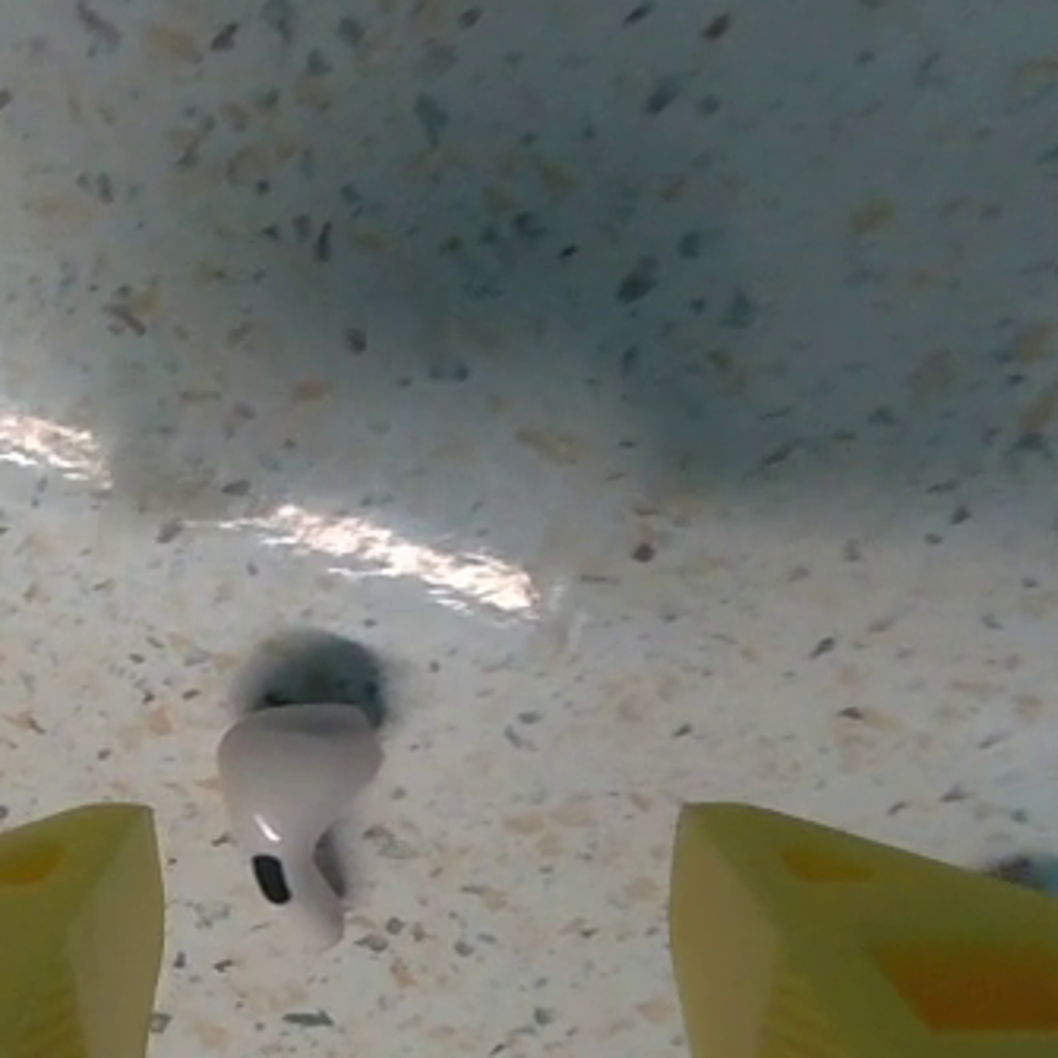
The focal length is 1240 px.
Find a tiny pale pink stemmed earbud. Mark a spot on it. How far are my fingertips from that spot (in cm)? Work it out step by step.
Where the fingertips would meet: pixel (414, 863), depth ≈ 9.3 cm
Tiny pale pink stemmed earbud: pixel (298, 769), depth ≈ 11.7 cm
Ahead = object depth − fingertip depth = 11.7 − 9.3 = 2.4 cm
Right of the fingertips ≈ -1.1 cm
Down from the fingertips ≈ 0.0 cm
Distance = √(ahead² + right² + down²) = √(2.4² + (-1.1)² + 0.0²) = 2.6 cm
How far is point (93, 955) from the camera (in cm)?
7.6
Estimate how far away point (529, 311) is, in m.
0.112
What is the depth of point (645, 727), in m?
0.129
